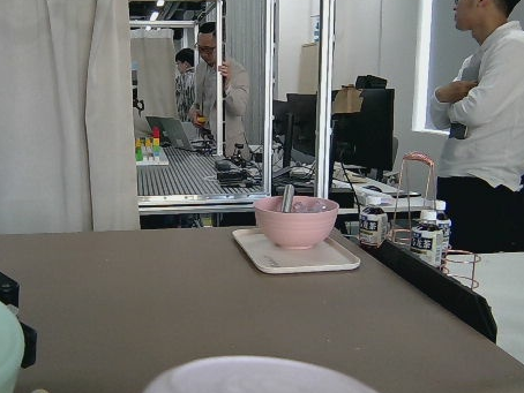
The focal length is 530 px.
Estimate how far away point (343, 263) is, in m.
1.128
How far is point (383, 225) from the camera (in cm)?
125.6
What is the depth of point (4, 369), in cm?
30.4
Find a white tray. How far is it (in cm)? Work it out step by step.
Position in the image: (329, 256)
Endpoints: (243, 248), (358, 264)
Span in pixels = √((358 − 243)² + (264 − 248)²) = 116 px
Actual span ≈ 26.0 cm
Distance = focal length × actual span ÷ span in pixels = 530 × 26.0 ÷ 116 = 118.8 cm
